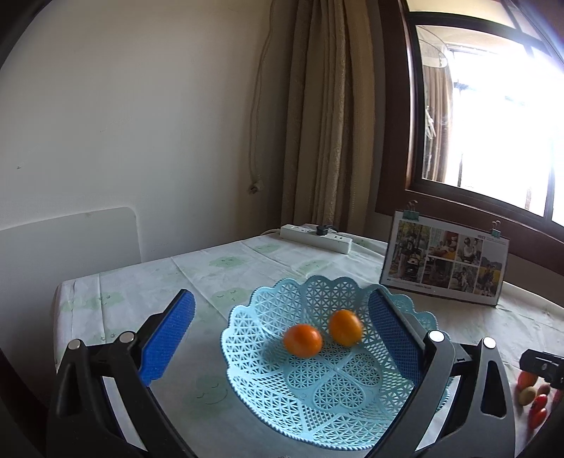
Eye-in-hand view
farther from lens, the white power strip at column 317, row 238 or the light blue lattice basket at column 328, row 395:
The white power strip.
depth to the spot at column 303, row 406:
6 in.
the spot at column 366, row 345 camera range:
8 in.
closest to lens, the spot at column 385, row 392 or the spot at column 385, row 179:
The spot at column 385, row 392.
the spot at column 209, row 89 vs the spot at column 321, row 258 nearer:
The spot at column 321, row 258.
